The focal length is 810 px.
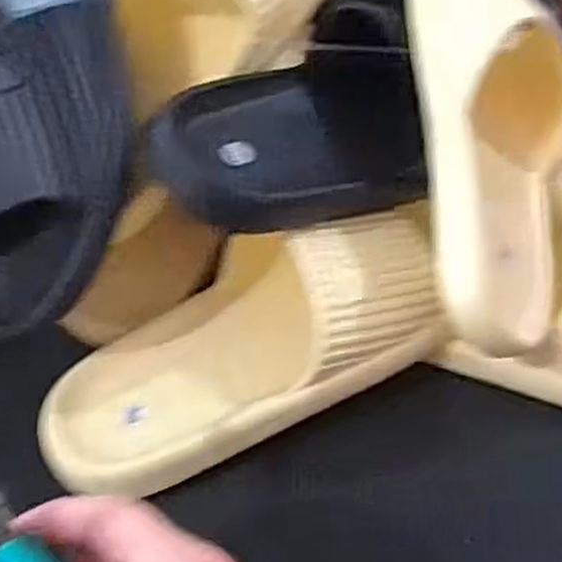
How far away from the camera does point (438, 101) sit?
1.357 feet

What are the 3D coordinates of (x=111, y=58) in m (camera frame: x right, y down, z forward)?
(-0.085, -0.112, 0.411)

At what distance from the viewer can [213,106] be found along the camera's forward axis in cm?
40.4

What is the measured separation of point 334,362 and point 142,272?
0.456 ft

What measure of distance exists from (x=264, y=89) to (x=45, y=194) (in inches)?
5.12

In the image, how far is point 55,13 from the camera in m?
0.403

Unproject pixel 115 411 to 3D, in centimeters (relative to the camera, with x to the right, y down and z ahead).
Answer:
(-8.3, 6.6, 40.7)

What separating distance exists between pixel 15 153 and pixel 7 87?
0.104 ft

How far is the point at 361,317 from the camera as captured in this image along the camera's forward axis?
404 millimetres

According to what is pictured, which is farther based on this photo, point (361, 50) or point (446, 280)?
point (361, 50)

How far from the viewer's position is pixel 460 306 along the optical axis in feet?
1.252

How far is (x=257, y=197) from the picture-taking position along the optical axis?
0.404 metres

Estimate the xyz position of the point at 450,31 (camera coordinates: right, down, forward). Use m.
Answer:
(0.088, -0.129, 0.419)

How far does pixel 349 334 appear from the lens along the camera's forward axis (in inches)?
15.87

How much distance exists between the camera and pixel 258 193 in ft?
1.326

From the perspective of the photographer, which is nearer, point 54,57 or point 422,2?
point 54,57

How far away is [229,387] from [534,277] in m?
0.169

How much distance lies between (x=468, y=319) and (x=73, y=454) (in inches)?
7.93

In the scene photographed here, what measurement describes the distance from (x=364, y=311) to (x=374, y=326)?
0.035ft

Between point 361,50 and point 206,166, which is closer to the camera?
point 206,166

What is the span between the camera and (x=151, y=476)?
1.265 ft
